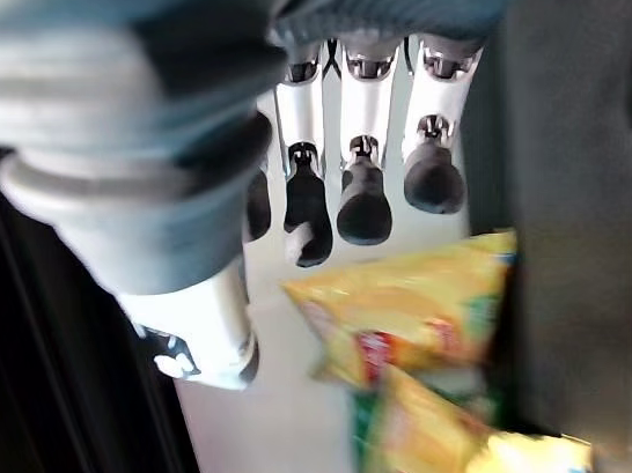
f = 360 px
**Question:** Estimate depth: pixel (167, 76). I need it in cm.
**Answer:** Approximately 5.4cm.

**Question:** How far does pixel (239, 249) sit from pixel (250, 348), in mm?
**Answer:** My estimate is 39mm.

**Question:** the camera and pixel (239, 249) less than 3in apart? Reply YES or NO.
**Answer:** NO

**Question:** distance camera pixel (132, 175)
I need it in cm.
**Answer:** Around 6.6cm.

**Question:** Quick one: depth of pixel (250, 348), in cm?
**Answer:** Looks like 11.7cm.

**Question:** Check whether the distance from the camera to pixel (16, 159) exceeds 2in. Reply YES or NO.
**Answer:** YES

